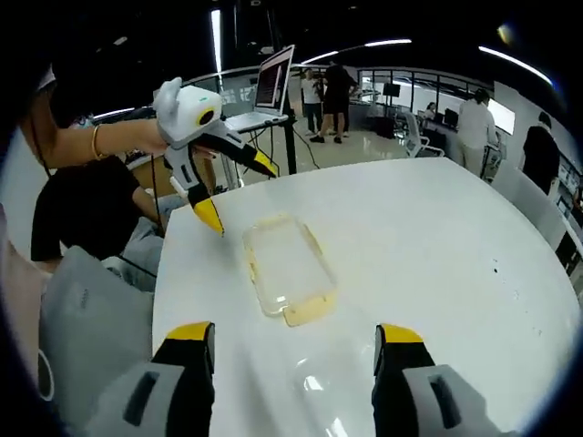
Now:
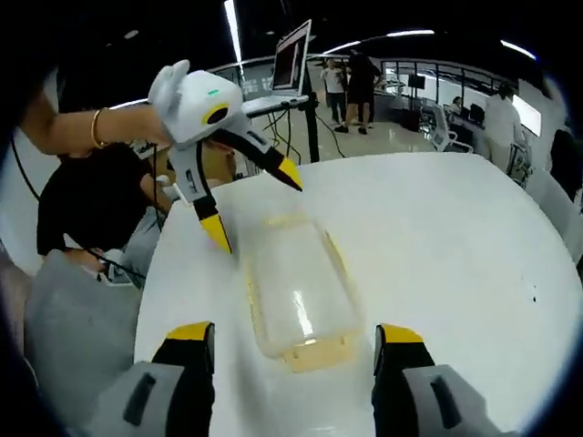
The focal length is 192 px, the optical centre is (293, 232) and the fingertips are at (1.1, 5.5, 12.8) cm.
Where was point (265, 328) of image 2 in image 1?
[264, 294]
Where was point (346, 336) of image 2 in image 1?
[327, 296]
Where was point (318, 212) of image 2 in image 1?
[298, 213]
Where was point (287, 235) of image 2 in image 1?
[274, 231]
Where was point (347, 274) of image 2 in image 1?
[322, 254]
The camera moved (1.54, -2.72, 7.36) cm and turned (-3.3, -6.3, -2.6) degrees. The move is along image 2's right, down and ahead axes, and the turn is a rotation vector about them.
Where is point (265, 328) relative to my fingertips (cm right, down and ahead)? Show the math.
Match in image 1: (264, 294)
Lens distortion: too large to triangulate
Depth by eye ≈ 17.2 cm
Right of the camera ≈ -2.7 cm
Down from the camera ≈ 9.5 cm
From the fingertips = (right, down, depth) - fingertips = (-2.7, 9.5, 17.2) - (1.1, 5.5, 12.8) = (-3.8, 4.0, 4.4) cm
Between the fingers? no
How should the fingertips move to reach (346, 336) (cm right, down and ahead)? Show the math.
Match in image 1: (327, 296)
Lens distortion: too large to triangulate
Depth by eye ≈ 15.8 cm
Right of the camera ≈ 5.1 cm
Down from the camera ≈ 9.8 cm
From the fingertips = (right, down, depth) - fingertips = (5.1, 9.8, 15.8) - (1.1, 5.5, 12.8) = (4.0, 4.3, 3.0) cm
Between the fingers? no
